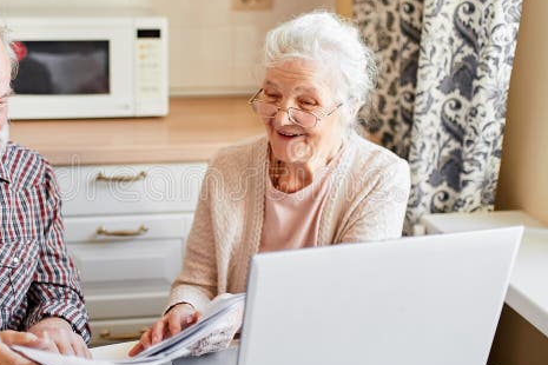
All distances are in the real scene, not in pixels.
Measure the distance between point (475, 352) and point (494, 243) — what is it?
0.17 m

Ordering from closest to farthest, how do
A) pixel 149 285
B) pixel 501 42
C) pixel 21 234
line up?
1. pixel 21 234
2. pixel 501 42
3. pixel 149 285

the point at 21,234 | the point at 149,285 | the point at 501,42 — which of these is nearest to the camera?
the point at 21,234

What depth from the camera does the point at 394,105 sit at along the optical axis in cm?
244

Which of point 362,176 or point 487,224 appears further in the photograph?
point 487,224

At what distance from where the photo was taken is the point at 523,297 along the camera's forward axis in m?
1.67

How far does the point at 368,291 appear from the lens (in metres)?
1.05

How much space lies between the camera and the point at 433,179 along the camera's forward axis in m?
2.24

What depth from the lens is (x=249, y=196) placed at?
1794 millimetres

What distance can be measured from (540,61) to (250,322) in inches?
52.0

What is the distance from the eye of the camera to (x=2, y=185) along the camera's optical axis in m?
1.65

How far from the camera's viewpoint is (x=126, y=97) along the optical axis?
2.60 m

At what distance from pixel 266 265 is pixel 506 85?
1.30m

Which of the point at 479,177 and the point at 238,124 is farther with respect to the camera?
the point at 238,124

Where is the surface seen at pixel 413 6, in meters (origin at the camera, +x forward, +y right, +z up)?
(2.33, 0.36, 0.46)

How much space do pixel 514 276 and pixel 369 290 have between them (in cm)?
79

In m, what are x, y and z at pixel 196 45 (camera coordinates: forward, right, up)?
(2.96, -0.26, 0.46)

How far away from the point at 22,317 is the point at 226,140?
932mm

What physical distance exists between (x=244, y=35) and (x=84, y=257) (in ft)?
3.29

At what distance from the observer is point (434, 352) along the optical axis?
116cm

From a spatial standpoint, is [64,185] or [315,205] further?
[64,185]

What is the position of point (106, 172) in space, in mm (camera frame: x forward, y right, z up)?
(2353, -449, 27)

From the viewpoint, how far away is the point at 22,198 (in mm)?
1682
